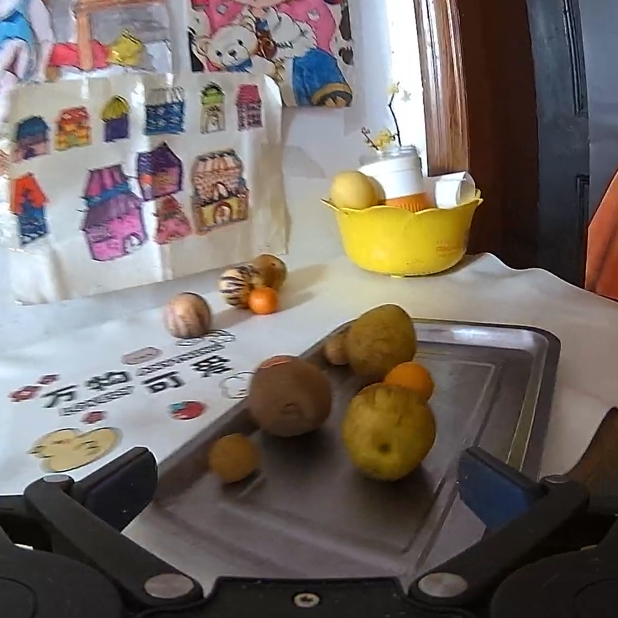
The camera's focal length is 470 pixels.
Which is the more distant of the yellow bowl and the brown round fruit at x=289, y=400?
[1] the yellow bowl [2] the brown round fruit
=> [1] the yellow bowl
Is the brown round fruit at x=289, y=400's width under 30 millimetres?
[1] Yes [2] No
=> [2] No
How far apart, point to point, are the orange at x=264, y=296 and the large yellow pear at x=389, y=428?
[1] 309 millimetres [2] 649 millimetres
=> [1] 309 millimetres
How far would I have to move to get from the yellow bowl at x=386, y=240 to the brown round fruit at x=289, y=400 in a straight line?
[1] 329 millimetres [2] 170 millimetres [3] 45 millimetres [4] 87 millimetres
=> [1] 329 millimetres
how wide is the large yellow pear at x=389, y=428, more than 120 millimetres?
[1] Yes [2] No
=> [2] No
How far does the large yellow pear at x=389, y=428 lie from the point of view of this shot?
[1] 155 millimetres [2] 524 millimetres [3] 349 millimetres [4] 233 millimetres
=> [4] 233 millimetres
